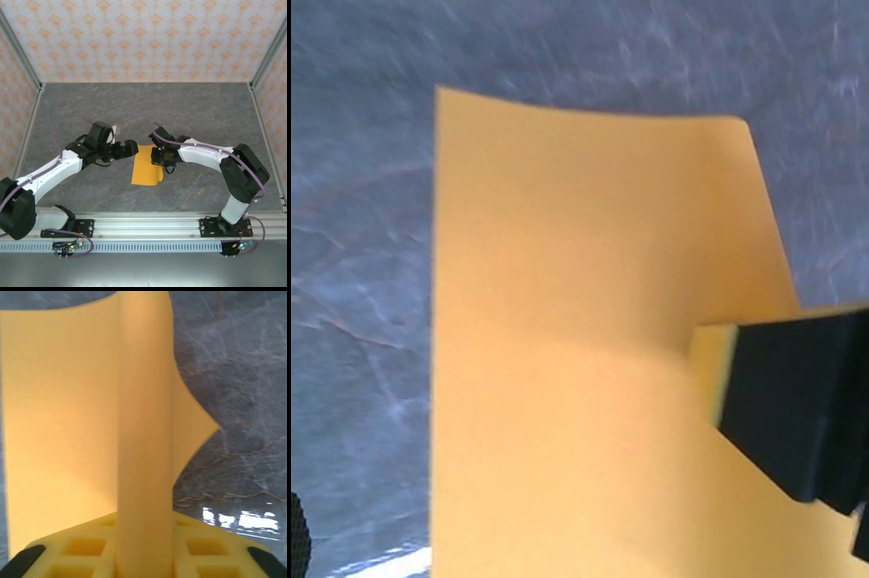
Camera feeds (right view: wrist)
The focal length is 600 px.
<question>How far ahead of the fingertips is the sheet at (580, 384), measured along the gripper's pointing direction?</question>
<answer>Close to 4.8 inches.</answer>
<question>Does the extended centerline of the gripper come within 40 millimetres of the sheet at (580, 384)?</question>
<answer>no</answer>
